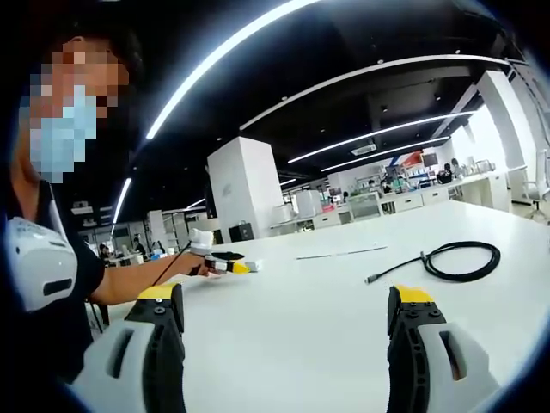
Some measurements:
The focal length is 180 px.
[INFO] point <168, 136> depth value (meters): 2.63
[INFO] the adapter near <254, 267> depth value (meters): 0.54
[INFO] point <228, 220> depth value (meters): 3.38
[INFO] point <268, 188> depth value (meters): 3.51
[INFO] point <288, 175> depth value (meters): 4.98
